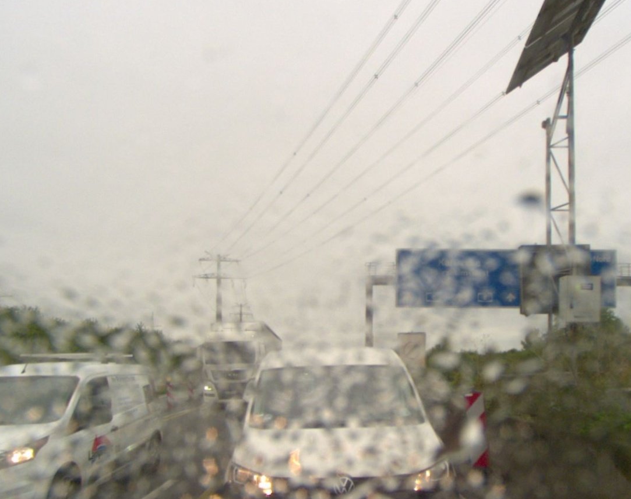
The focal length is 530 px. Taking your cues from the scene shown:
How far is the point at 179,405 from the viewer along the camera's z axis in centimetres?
2677

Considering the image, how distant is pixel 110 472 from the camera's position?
243 inches

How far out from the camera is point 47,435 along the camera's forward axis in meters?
5.41

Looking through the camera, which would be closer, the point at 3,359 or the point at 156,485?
the point at 156,485

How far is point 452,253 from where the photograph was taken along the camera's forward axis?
39.6 meters

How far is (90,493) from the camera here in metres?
5.53

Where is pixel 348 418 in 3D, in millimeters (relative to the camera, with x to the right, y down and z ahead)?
(362, 1753, 5353)

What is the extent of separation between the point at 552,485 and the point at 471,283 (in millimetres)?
34674

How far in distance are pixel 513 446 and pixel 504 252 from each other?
34.6 metres

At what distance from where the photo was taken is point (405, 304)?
38.8 m

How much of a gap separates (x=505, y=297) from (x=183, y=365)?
4453 cm

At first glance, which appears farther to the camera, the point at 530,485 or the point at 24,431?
the point at 24,431

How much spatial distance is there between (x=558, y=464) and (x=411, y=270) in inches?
1343

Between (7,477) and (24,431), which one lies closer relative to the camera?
(7,477)

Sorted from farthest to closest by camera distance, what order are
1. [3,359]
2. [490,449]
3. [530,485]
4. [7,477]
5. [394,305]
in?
1. [394,305]
2. [3,359]
3. [490,449]
4. [530,485]
5. [7,477]

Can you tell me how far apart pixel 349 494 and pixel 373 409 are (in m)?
2.46

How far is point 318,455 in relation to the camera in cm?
385

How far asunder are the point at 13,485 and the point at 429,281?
3639 centimetres

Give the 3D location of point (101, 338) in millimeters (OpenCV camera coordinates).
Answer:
(-22748, 9420, 56052)

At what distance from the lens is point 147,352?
64.3 meters

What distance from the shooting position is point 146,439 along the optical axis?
7645 mm

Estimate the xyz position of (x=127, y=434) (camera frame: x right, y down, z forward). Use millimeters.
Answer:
(-2586, 2499, 6931)

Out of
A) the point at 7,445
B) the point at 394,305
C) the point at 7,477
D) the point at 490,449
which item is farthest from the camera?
the point at 394,305
